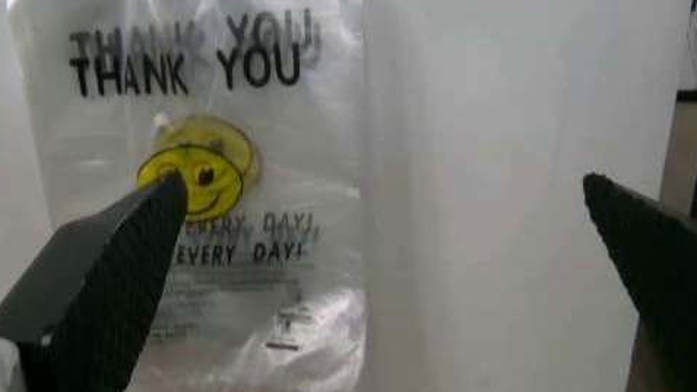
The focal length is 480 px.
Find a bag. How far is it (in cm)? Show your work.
Pixel: (222, 79)
Edges: (32, 114), (362, 112)
Size in the image = √((362 - 32)² + (114 - 112)²) = 330 px
Actual size ≈ 32.7 cm
Distance from the camera = focal length · actual size / size in the image = 480 · 32.7 / 330 = 47.6 cm
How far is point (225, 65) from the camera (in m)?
0.449
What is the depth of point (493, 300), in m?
0.549
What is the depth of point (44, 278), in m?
0.082
